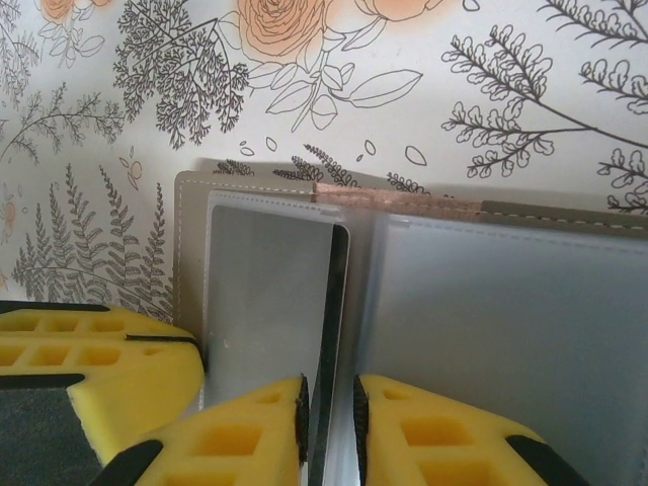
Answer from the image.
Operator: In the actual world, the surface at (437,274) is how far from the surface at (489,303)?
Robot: 12 millimetres.
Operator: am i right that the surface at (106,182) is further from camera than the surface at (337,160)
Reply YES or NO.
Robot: YES.
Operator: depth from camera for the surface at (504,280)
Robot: 82 millimetres.
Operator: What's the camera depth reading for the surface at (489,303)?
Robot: 84 millimetres.
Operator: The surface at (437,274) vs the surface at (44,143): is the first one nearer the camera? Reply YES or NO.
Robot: YES.
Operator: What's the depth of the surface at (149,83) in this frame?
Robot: 157 millimetres.
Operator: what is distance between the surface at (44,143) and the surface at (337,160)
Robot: 179 millimetres.
